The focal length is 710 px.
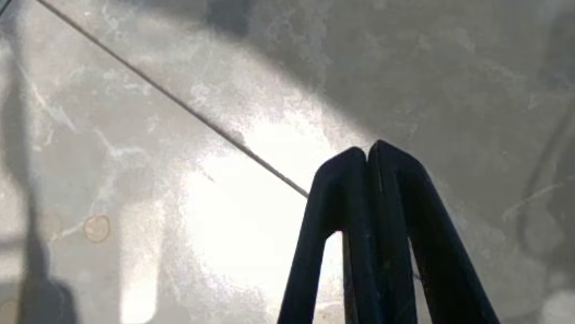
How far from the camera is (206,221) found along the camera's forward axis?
23.97 inches

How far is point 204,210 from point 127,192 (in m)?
0.071

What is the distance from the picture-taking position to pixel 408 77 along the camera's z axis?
0.600 metres

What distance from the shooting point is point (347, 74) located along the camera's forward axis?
605mm

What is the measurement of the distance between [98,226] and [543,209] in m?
0.382

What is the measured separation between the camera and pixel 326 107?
1.985ft

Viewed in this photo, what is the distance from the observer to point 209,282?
0.605 metres

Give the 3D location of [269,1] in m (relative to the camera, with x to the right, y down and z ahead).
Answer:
(-0.014, -0.137, 0.616)

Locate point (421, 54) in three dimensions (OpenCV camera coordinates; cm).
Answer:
(11.6, -9.1, 60.0)

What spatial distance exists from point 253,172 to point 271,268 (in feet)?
0.277

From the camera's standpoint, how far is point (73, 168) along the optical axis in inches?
24.54

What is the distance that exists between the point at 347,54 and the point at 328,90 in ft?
0.114

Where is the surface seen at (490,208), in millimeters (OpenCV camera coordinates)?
(172, 40, 584)

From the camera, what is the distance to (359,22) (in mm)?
607

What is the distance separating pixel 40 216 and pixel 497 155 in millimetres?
400

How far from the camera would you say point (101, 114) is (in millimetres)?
624

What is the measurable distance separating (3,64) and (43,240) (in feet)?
0.526

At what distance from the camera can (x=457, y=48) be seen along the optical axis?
597 mm
